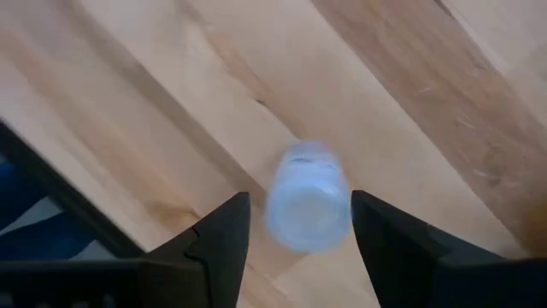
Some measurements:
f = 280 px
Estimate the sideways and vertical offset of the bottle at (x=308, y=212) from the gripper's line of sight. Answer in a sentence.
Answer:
The lateral and vertical move bringing the gripper in line with the bottle at (x=308, y=212) is 0.2 cm to the right and 0.6 cm down.
